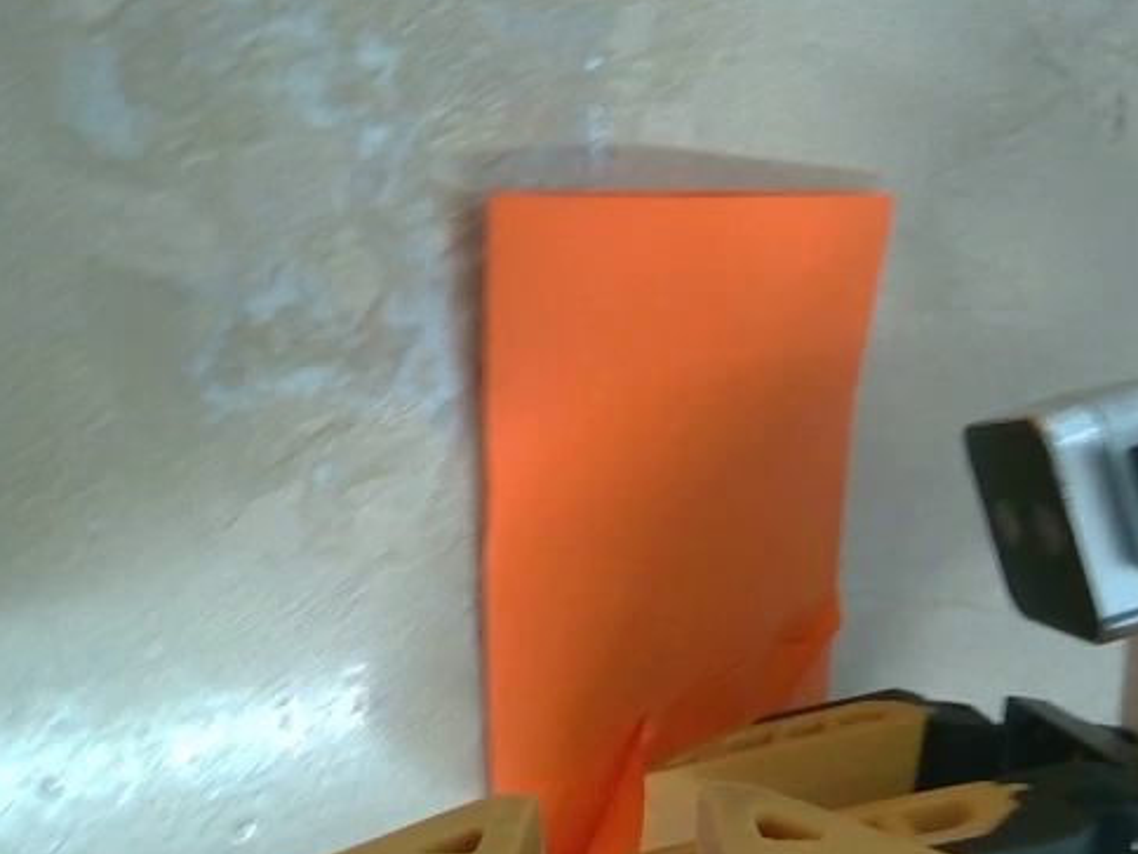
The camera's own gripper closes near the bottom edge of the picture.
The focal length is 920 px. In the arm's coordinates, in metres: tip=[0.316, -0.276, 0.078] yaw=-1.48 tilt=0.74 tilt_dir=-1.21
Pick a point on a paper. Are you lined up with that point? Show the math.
Paper: pixel (673, 455)
Going straight down, the gripper lands at: (346, 636)
Error right in the picture ≈ 0.065 m
Error up in the picture ≈ 0.018 m
Picture right, in the arm's axes = (cos(yaw), sin(yaw)) = (cos(-1.48), sin(-1.48)) = (0.091, -0.996)
Picture up, in the arm's axes = (-sin(yaw), cos(yaw)) = (0.996, 0.091)
Move = error right × picture right + error up × picture up = 0.065 × (0.091, -0.996) + 0.018 × (0.996, 0.091) = (0.024, -0.063) m
Target = tip + move = (0.316, -0.276) + (0.024, -0.063) = (0.340, -0.339) m
Length of the move = √(0.024² + (-0.063)²) = 0.067 m
Lined up (within 0.02 m)? 0.067 ≥ 0.02, so no
